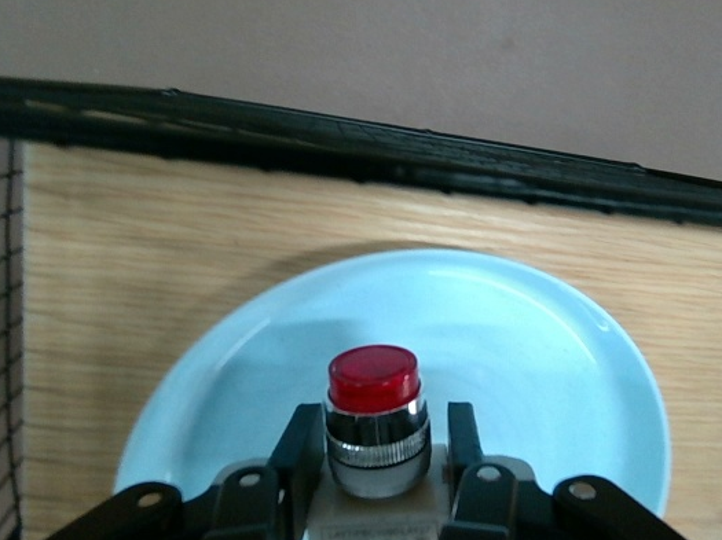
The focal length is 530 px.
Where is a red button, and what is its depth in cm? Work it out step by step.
Position in the image: (373, 378)
Edge pixels: (330, 379), (418, 379)
Apparent size = 418 − 330 = 88 px
True size ≈ 2.2 cm
Distance from the camera = focal length × true size ÷ apparent size = 530 × 2.2 ÷ 88 = 13.2 cm
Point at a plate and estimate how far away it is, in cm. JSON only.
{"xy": [506, 340], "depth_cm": 17.7}
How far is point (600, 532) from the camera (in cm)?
9.6
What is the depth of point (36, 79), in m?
0.28
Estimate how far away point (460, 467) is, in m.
0.12
